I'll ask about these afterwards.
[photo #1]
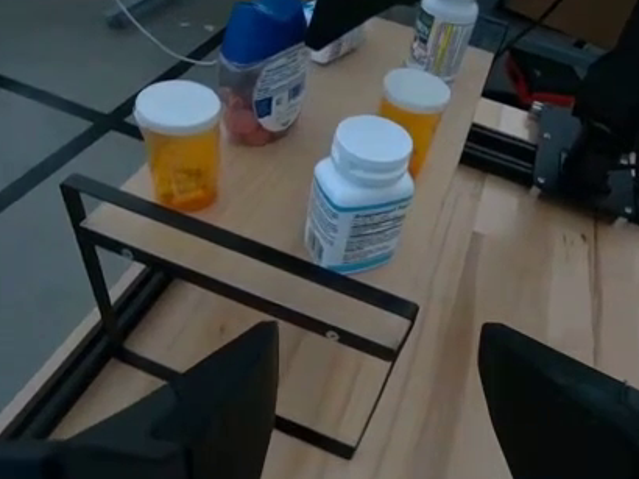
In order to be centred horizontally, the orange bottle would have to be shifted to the right.
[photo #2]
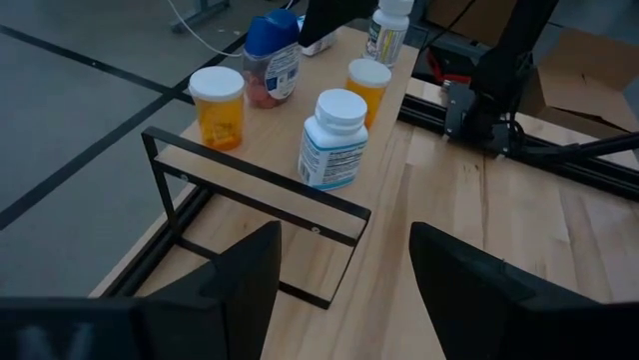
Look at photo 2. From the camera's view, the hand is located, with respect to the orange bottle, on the right.
